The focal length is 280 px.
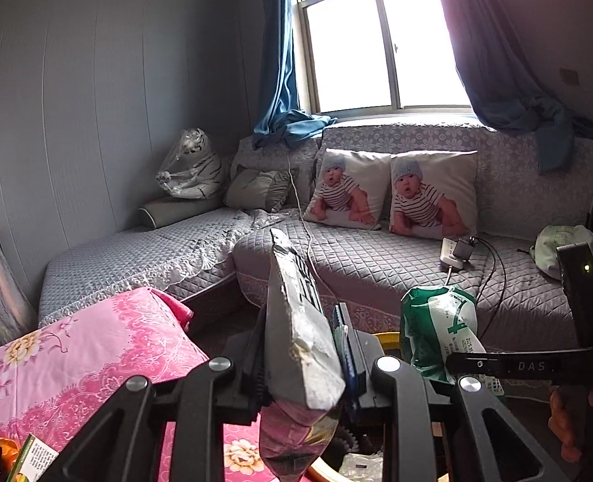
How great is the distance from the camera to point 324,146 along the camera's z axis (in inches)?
61.40

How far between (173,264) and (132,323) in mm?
665

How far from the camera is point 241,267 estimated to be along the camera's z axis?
1.197 metres

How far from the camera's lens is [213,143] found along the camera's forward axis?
6.624 ft

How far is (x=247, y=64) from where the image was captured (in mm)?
2158

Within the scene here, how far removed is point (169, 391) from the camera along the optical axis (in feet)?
0.226

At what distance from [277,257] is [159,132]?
213.1cm

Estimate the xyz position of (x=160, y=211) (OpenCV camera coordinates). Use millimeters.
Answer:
(-892, -190, 1661)

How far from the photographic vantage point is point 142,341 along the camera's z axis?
15.55 inches

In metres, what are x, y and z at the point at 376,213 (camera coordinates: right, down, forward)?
(0.356, -0.124, 1.198)

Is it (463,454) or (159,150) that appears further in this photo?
(159,150)

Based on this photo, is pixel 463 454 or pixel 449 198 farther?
pixel 449 198

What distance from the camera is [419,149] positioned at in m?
1.194

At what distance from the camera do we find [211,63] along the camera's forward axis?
76.82 inches

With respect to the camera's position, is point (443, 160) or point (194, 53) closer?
point (443, 160)

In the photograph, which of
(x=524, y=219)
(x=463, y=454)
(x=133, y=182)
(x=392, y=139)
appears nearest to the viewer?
(x=463, y=454)

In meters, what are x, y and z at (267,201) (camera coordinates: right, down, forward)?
(-0.170, -0.230, 1.608)

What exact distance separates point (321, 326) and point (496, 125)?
1361 millimetres

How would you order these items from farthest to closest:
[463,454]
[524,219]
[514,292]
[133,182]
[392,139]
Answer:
[133,182]
[392,139]
[524,219]
[514,292]
[463,454]

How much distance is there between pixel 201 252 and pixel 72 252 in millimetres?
1058

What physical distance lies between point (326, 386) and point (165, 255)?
4.012 ft

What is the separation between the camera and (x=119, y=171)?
5.326 ft

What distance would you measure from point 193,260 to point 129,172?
3.587 ft
